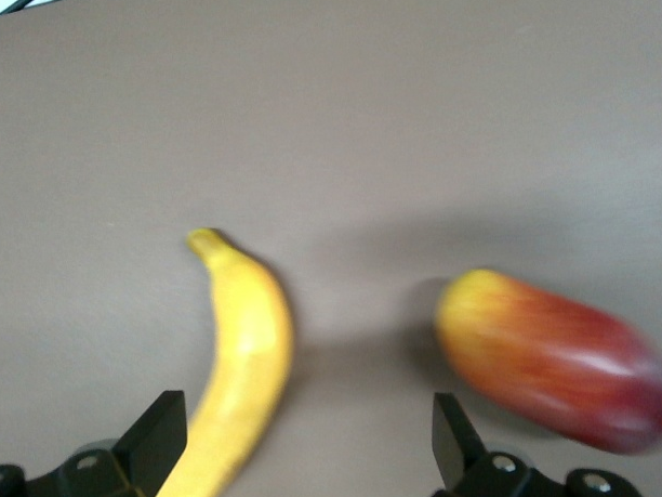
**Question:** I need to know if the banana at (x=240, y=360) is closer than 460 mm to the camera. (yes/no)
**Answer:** yes

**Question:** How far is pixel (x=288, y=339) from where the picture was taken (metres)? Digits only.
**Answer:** 0.23

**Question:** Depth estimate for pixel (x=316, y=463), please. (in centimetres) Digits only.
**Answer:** 24

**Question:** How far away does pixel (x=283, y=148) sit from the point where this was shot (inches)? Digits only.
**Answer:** 10

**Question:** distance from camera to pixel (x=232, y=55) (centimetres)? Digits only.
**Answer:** 26

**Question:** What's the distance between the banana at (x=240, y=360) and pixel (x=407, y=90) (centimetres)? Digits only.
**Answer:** 18

